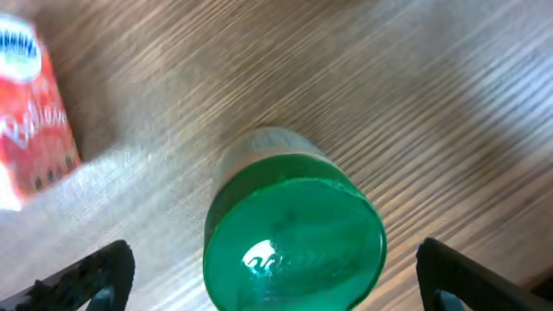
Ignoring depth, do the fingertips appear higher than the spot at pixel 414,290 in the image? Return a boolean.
True.
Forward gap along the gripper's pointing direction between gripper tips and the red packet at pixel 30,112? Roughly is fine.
0.04 metres.
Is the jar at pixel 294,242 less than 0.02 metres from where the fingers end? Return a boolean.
True
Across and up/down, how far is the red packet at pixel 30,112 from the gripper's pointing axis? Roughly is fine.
Left 0.10 metres, up 0.04 metres.
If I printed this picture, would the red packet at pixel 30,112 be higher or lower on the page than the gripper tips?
Higher.
